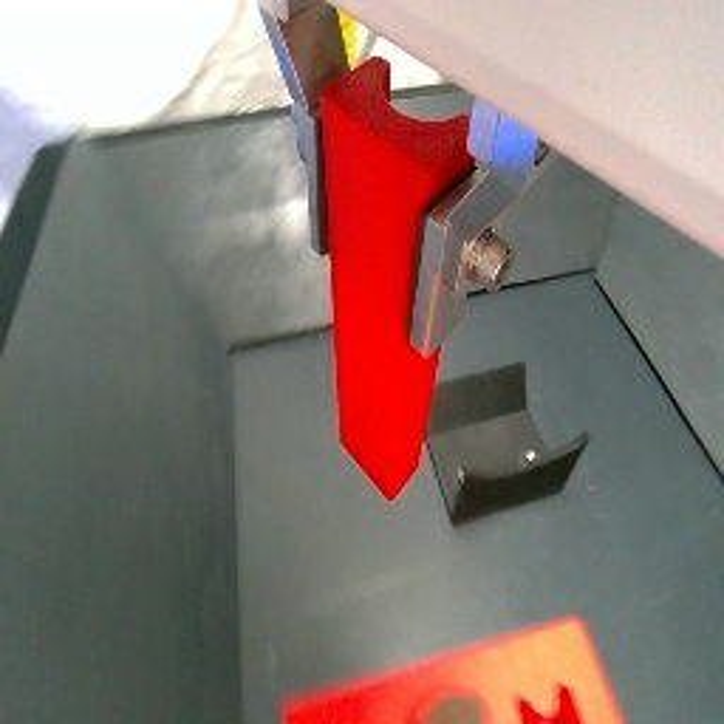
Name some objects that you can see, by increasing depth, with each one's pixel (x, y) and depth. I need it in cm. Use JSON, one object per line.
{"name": "red board with holes", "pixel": [544, 674], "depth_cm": 32.0}
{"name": "black metal bracket", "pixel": [487, 453], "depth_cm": 46.4}

